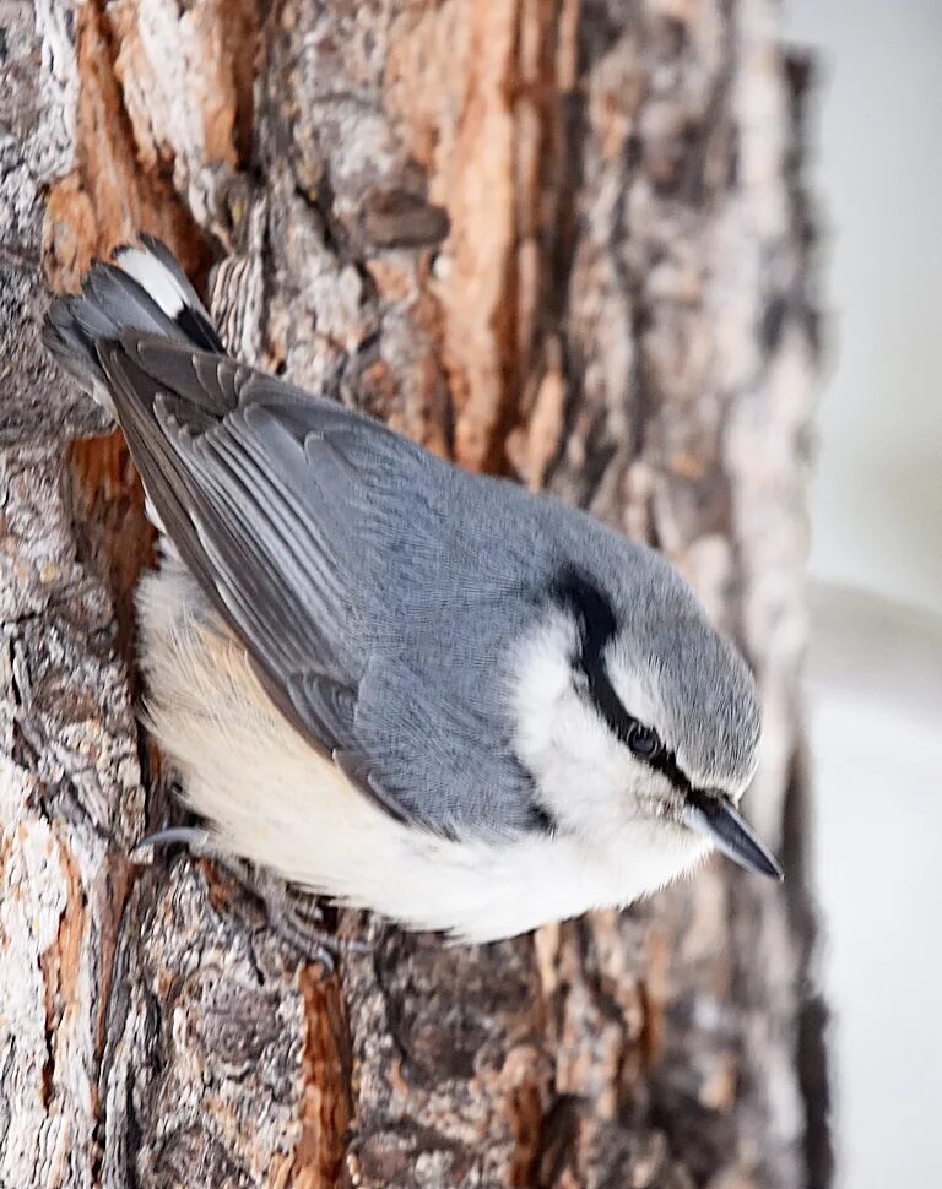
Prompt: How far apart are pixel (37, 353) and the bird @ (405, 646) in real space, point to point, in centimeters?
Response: 7.4 centimetres

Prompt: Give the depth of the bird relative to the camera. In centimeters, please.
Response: 26.1 centimetres

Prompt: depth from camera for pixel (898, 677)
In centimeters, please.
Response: 27.1 centimetres

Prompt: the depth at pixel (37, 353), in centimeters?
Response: 27.8 centimetres

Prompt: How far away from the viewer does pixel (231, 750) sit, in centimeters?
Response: 26.4 centimetres

